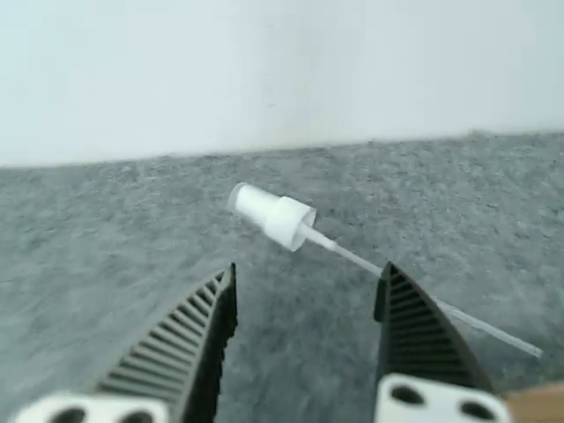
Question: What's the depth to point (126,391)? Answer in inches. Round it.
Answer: 3 inches

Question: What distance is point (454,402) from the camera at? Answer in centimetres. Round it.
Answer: 7 centimetres

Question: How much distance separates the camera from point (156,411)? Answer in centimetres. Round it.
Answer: 7 centimetres

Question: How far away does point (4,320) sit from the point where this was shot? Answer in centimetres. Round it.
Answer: 20 centimetres

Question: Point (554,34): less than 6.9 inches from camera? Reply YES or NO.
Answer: NO

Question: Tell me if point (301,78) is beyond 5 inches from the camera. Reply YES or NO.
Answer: YES

